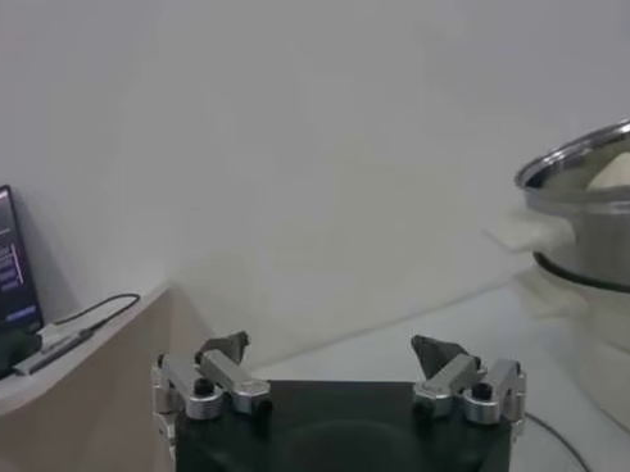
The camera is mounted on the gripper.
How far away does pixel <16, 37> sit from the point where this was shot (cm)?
66.6 centimeters, roughly.
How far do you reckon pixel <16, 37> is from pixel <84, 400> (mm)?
It comes to 628 millimeters.
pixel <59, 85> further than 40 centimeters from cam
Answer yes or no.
Yes.
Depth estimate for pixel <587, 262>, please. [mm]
308 millimeters, roughly.
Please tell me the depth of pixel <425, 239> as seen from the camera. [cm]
Around 66.6 centimeters.
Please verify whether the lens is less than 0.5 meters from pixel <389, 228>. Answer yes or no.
No.
